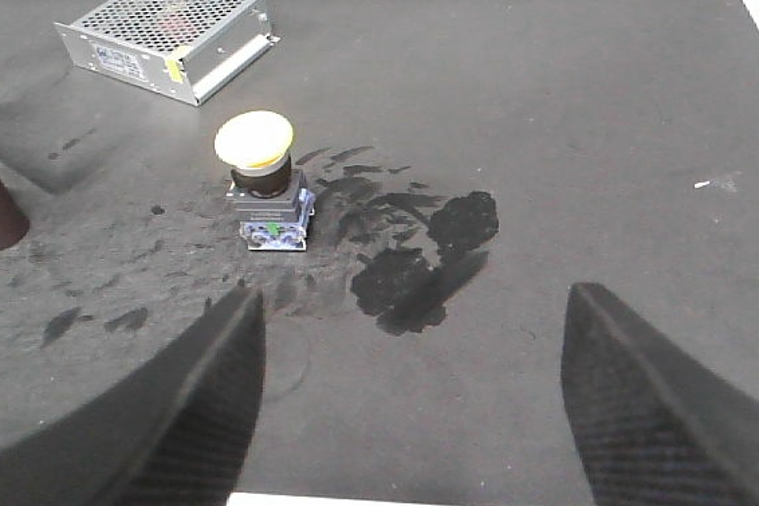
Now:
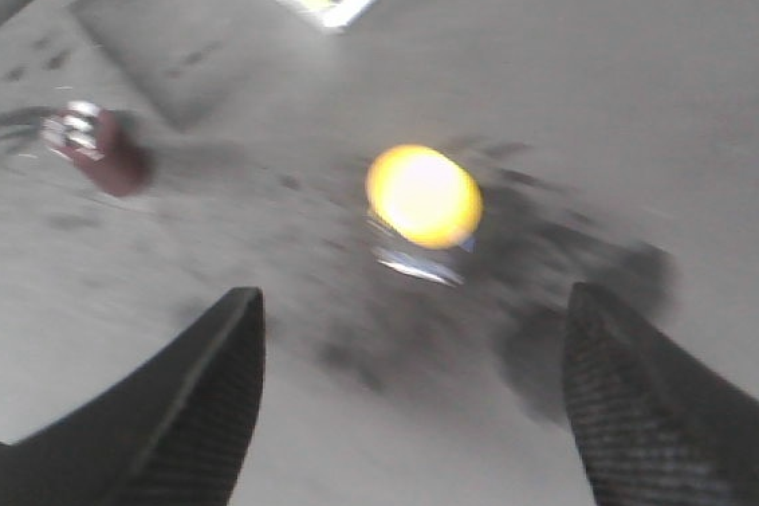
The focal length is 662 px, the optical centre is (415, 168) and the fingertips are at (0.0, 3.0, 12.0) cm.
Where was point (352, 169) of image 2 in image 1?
[213, 190]
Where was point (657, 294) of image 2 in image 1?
[486, 222]
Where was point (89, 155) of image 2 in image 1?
out of view
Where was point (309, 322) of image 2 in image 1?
[179, 307]
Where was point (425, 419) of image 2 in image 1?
[293, 355]
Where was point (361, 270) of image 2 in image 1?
[224, 258]
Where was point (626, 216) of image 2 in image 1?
[454, 177]
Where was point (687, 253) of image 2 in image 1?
[506, 191]
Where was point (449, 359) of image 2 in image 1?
[311, 305]
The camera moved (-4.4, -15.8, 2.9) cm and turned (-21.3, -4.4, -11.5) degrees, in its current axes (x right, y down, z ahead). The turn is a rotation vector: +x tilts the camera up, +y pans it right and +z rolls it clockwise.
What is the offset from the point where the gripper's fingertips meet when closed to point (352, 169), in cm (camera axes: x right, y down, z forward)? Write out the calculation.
Match in image 1: (213, 190)
Lens distortion: small
Without the rotation = (213, 190) rotated by (21.3, 4.4, 11.5) degrees = (281, -100)
Disparity in y = -100 − 169 = -269 px
Pixels from centre = -100 − 168 = -268 px
Depth = (focal length × move down − pixels from centre × move ahead) / disparity = (662 × (-15.8) − (-268) × 2.9) / (-269) = (-10459.6 − (-777.2)) / (-269) = -9682.4 / (-269) = 36.0 cm
Right of the camera = (x − centre x) × depth / focal length = (352 − 415) × 36.0 / 662 = -3.4 cm
Down from the camera = (y − centre y) × depth / focal length = (169 − 168) × 36.0 / 662 = 0.1 cm
Offset = (right, down, depth) − fingertips = (-3.4, 0.1, 36.0) − (0.0, 3.0, 12.0) = (-3.4, -2.9, 24.0) cm
Would closing now pinch that exact spot? no
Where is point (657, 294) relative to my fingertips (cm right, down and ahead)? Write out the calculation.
Match in image 1: (486, 222)
Lens distortion: small
Without the rotation = (486, 222) rotated by (21.3, 4.4, 11.5) degrees = (555, -9)
Disparity in y = -9 − 294 = -303 px
Pixels from centre = -9 − 168 = -177 px
Depth = (focal length × move down − pixels from centre × move ahead) / disparity = (662 × (-15.8) − (-177) × 2.9) / (-303) = (-10459.6 − (-513.3)) / (-303) = -9946.3 / (-303) = 32.8 cm
Right of the camera = (x − centre x) × depth / focal length = (657 − 415) × 32.8 / 662 = 12.0 cm
Down from the camera = (y − centre y) × depth / focal length = (294 − 168) × 32.8 / 662 = 6.2 cm
Offset = (right, down, depth) − fingertips = (12.0, 6.2, 32.8) − (0.0, 3.0, 12.0) = (12.0, 3.2, 20.8) cm
Would closing now pinch that exact spot? no
